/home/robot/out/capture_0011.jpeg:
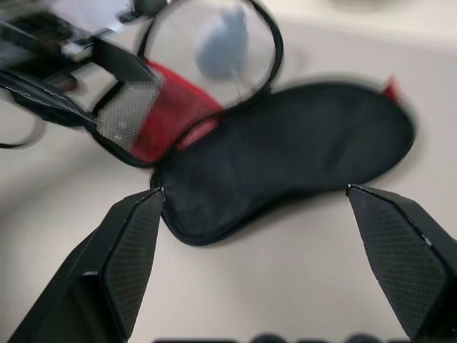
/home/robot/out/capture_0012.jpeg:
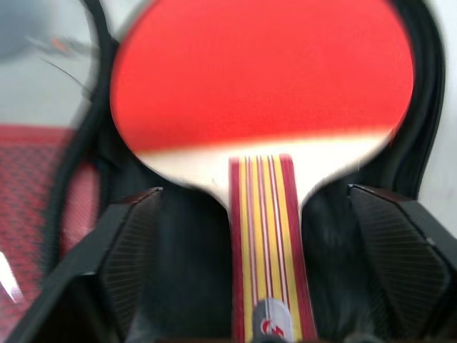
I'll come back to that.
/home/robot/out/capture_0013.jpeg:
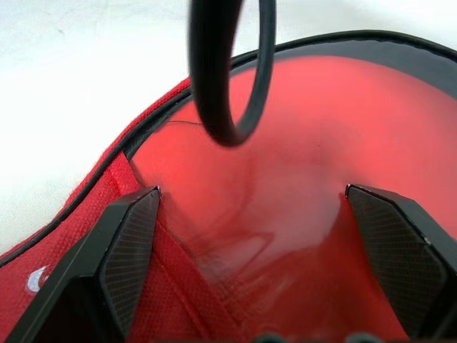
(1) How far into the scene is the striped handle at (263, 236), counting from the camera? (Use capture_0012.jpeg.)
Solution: The depth is 11.4 cm.
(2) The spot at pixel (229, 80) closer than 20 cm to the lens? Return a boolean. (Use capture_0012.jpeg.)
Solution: True
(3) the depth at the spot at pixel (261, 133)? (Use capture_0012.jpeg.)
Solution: I'd estimate 13.5 cm.
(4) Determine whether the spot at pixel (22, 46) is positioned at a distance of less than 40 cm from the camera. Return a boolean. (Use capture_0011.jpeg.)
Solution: True
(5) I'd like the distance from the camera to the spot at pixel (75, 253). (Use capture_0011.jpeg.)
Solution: I'd say 6.3 cm.
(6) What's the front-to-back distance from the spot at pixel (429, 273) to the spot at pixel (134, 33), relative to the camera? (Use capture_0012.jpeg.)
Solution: The gap is 10.8 cm.
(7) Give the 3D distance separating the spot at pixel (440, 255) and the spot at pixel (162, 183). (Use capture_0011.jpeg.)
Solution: About 25.0 cm.
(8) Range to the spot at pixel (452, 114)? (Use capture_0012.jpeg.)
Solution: 14.9 cm.
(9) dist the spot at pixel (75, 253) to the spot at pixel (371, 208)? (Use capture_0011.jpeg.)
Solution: They're about 8.5 cm apart.
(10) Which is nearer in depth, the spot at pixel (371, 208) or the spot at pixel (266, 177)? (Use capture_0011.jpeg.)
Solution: The spot at pixel (371, 208), I think.
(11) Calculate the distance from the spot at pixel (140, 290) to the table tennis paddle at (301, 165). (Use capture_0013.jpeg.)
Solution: About 7.0 cm, straight-line.
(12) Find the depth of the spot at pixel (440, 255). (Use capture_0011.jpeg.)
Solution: It's 6.1 cm away.
